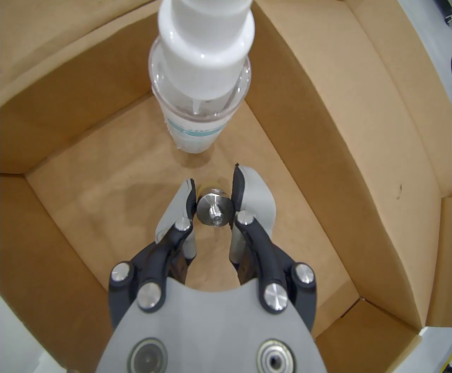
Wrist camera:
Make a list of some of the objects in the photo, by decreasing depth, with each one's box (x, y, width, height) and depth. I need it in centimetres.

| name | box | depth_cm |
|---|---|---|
| brown cardboard box | [0, 0, 441, 373] | 14.4 |
| clear plastic pump bottle | [148, 0, 107, 153] | 4.5 |

